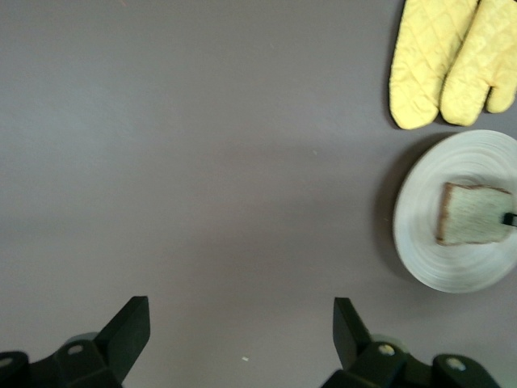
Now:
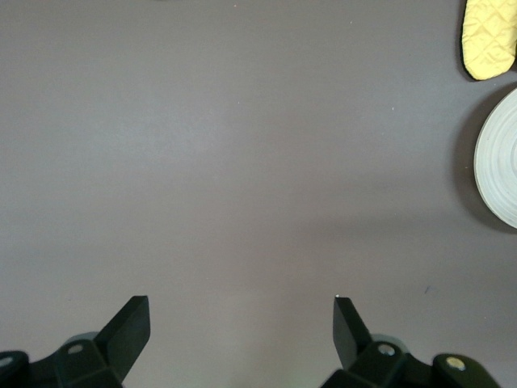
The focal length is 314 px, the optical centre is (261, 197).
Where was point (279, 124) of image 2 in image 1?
[178, 162]
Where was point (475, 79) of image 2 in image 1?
[400, 128]
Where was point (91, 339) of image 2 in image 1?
on the gripper
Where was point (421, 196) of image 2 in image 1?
[339, 250]
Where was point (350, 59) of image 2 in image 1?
[268, 90]
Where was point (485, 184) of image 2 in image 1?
[402, 241]
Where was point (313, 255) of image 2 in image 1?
[217, 316]
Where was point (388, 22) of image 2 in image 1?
[314, 51]
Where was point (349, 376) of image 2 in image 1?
on the gripper
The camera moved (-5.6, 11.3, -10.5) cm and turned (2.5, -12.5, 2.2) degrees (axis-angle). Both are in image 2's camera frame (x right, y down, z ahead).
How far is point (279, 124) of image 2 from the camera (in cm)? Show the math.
Same point in image 1: (178, 162)
Lens distortion: small
Corrected for the turn = (178, 162) rotated by (-2.5, 12.5, -2.2) degrees = (248, 179)
Shift in y = 179 - 124 = 55 px
Pixels from centre = 179 - 197 = -18 px
Depth = (focal length * move down - pixels from centre * move ahead) / shift = (314 * 11.3 - (-18) * (-10.5)) / 55 = (3548.2 - 189) / 55 = 3359.2 / 55 = 61.1 cm
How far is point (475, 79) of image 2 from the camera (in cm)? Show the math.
Same point in image 1: (400, 128)
Lens distortion: small
Corrected for the turn = (400, 128) rotated by (-2.5, 12.5, -2.2) degrees = (487, 127)
Shift in y = 127 - 79 = 48 px
Pixels from centre = 127 - 197 = -70 px
Depth = (focal length * move down - pixels from centre * move ahead) / shift = (314 * 11.3 - (-70) * (-10.5)) / 48 = (3548.2 - 735) / 48 = 2813.2 / 48 = 58.6 cm
